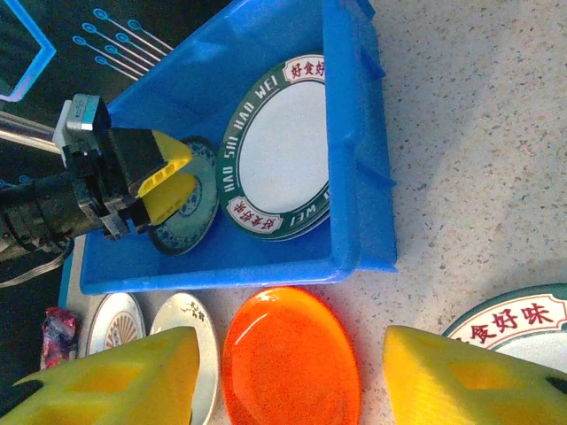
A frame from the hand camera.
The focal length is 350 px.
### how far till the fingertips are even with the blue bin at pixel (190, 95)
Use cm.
36.1

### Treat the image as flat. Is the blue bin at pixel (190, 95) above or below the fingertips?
Above.

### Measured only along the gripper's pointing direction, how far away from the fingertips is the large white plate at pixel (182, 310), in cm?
25.1

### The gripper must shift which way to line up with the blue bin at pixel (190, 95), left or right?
left

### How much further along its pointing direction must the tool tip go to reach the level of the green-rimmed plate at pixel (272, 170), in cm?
26.3

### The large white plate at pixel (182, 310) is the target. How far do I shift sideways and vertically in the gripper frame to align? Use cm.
left 12.5, down 21.1

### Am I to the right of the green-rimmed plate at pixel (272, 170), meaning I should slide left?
Yes.

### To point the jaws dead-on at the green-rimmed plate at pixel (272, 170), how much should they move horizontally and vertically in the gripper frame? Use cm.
left 1.5, down 4.1

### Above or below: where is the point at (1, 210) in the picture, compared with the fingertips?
Above.

